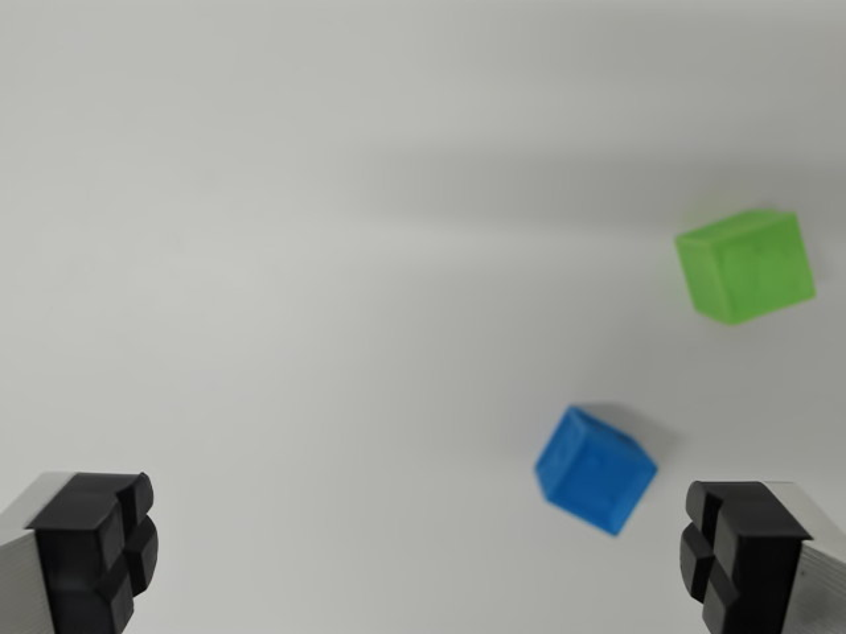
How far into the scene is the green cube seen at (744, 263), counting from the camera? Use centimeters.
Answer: Roughly 40.6 cm.
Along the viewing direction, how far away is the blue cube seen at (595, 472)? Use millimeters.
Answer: 430 mm or so.
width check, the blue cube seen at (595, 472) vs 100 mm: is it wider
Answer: no
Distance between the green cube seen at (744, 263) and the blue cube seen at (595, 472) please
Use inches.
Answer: Around 6.2 in, point to point.
